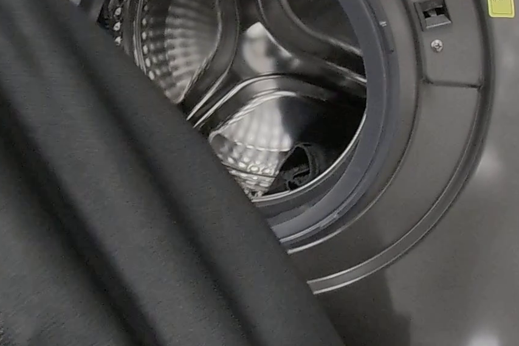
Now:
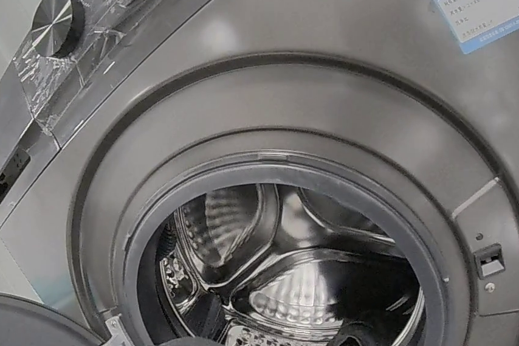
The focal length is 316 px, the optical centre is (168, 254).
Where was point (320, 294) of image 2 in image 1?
[280, 137]
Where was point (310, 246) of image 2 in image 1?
[269, 74]
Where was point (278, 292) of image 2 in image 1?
[237, 133]
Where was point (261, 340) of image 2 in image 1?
hidden
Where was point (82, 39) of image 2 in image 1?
out of view
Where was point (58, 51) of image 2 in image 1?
out of view
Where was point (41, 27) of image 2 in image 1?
out of view
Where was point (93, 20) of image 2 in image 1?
out of view
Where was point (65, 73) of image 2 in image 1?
out of view
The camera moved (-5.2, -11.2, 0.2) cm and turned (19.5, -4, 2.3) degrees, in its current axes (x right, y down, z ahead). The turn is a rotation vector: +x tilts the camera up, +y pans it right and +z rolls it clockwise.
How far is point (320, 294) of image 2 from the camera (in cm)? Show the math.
In image 1: (280, 137)
Lens distortion: too large to triangulate
Depth by eye ≈ 56.2 cm
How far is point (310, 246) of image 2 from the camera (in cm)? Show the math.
In image 1: (269, 74)
Lens distortion: too large to triangulate
Depth by eye ≈ 51.4 cm
